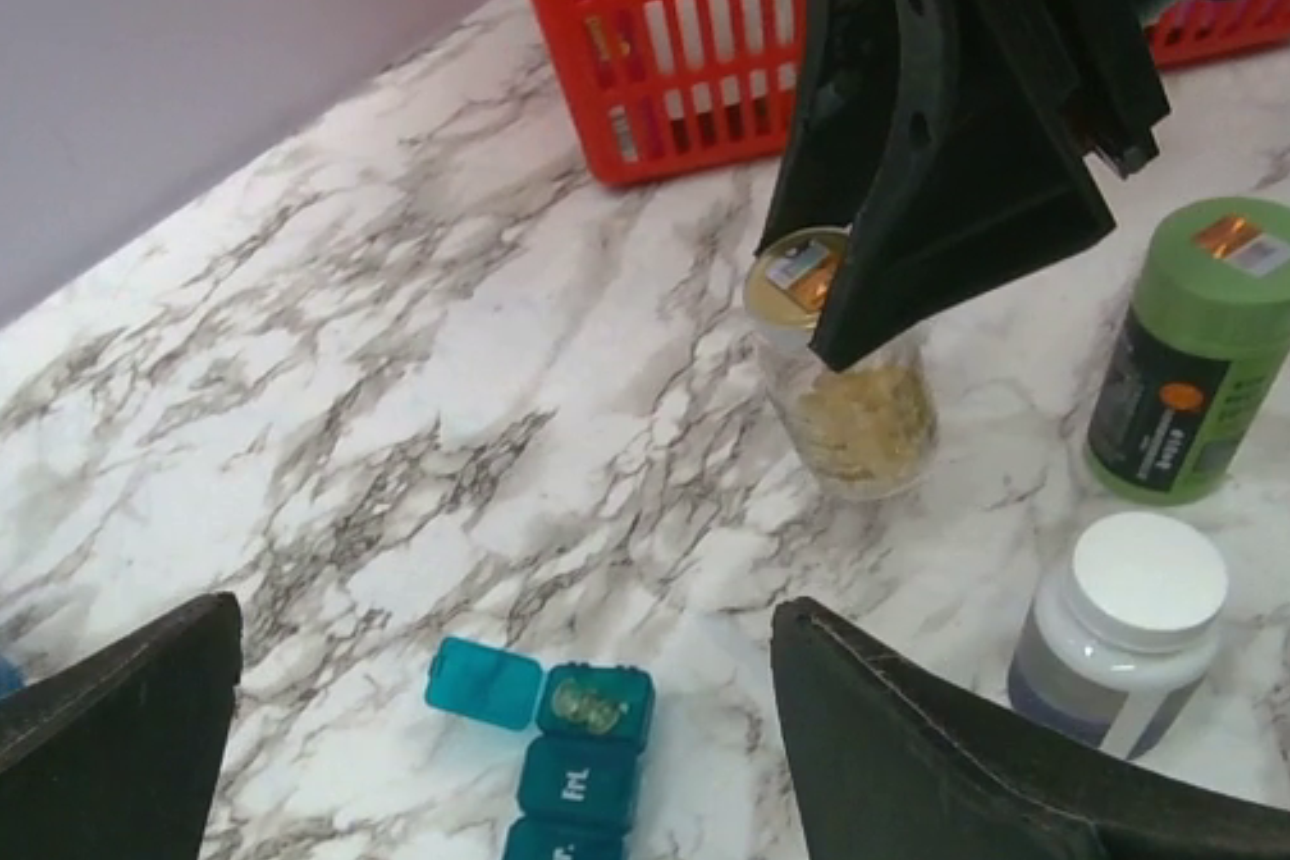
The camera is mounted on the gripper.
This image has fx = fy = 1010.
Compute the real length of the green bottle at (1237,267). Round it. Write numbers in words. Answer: eleven centimetres
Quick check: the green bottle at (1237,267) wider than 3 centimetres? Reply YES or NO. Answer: YES
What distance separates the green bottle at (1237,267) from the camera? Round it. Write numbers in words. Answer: thirty centimetres
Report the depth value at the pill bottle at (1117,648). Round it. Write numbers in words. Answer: twenty-eight centimetres
